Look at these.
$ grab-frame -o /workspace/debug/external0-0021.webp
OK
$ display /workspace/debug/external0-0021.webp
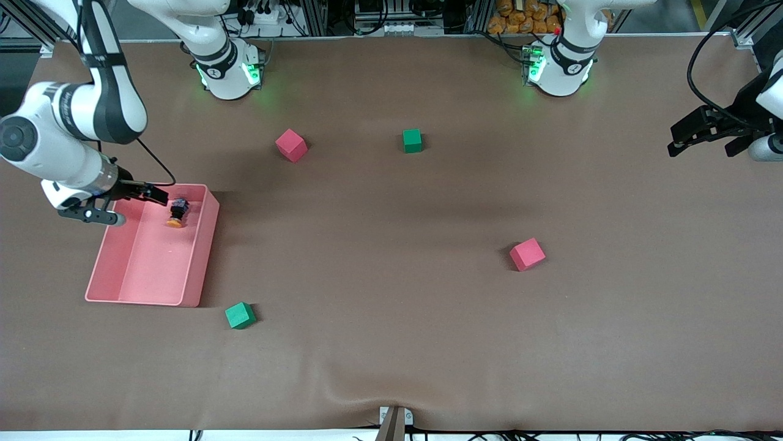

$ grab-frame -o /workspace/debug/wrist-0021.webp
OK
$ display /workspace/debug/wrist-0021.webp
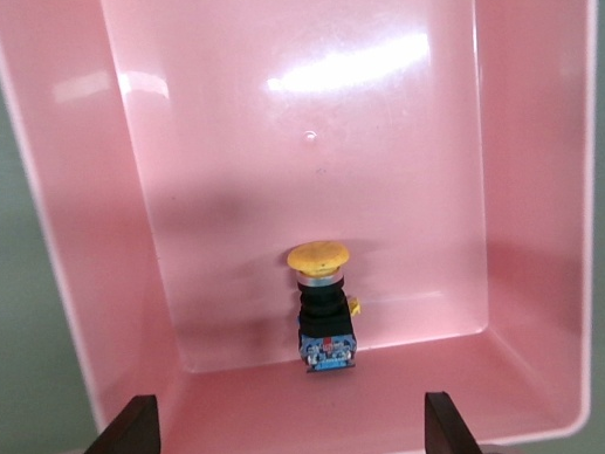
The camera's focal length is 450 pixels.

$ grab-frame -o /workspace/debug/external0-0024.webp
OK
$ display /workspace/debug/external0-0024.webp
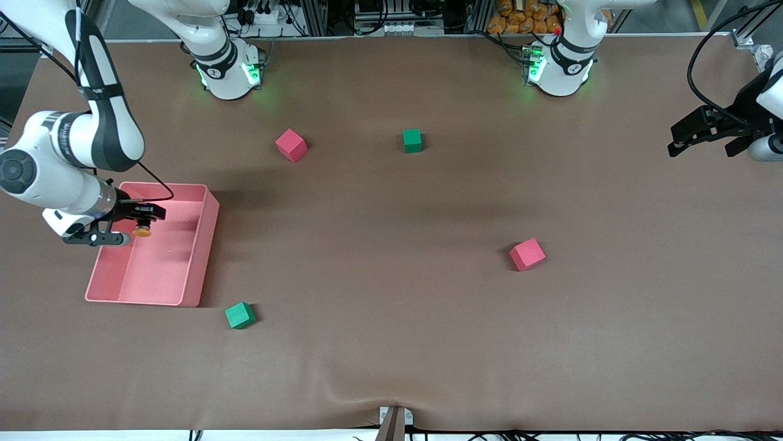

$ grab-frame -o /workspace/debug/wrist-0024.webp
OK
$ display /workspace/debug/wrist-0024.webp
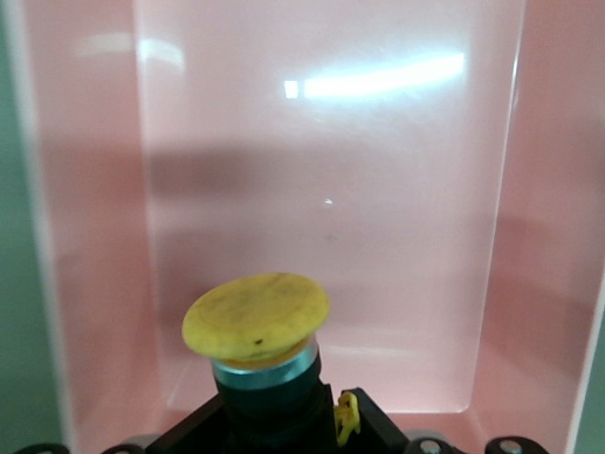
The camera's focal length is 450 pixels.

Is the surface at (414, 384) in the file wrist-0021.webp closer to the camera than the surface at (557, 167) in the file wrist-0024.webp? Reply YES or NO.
NO.
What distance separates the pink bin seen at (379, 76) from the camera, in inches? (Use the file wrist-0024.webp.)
~10.2 inches.
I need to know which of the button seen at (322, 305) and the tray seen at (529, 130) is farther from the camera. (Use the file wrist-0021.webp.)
The button.
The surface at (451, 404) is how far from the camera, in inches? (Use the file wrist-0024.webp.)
~12.3 inches.
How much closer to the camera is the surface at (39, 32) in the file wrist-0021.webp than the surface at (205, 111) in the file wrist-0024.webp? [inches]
2.3 inches.
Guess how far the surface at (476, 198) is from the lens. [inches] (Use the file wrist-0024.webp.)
~10.9 inches.
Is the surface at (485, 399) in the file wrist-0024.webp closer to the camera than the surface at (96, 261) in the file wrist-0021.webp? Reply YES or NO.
NO.
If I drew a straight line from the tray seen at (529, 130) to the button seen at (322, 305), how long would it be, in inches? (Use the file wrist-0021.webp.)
~6.0 inches.
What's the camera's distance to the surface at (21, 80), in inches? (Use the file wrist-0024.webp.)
~6.7 inches.
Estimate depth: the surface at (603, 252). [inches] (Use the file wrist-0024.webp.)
~7.4 inches.
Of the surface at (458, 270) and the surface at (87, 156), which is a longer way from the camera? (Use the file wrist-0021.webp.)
The surface at (458, 270).
